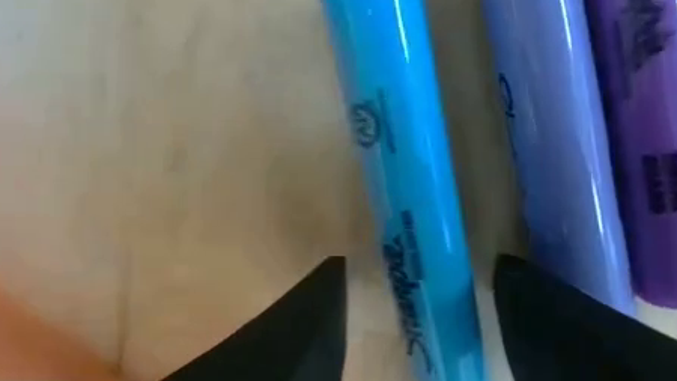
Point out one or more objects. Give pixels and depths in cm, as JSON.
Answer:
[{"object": "blue marker", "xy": [411, 262], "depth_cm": 9.0}]

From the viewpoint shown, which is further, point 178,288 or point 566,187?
point 178,288

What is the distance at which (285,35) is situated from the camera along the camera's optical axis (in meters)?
0.102

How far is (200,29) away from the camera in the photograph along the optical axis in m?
0.104

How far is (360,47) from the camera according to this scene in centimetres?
8.3

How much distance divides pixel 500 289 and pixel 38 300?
109 millimetres

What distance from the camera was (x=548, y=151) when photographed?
0.282 feet

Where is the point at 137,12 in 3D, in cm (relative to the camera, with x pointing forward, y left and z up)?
(10.5, 4.1, 3.6)

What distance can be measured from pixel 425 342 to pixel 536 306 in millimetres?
24

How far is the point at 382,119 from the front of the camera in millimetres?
85

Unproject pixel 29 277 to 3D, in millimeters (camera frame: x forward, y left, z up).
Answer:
(123, 74, -21)

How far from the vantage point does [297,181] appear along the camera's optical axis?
0.108m

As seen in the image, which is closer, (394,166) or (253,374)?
(253,374)

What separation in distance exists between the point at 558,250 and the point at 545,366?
0.023 meters

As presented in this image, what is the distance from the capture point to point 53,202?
11.8 centimetres

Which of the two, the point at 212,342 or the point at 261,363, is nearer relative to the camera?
the point at 261,363

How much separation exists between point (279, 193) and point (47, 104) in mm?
54

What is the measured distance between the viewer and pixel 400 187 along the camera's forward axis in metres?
0.087
